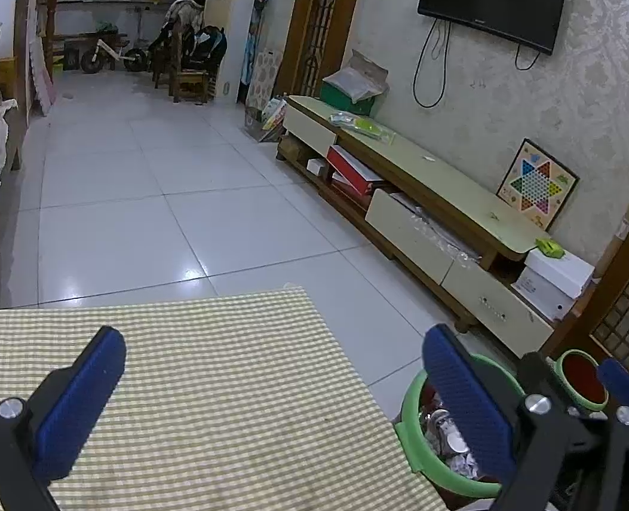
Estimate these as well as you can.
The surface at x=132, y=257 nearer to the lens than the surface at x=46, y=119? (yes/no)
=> yes
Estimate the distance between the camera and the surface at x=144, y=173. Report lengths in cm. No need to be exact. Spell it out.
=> one hundred seventy centimetres
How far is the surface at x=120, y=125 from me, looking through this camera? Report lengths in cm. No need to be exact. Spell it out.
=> two hundred fourteen centimetres
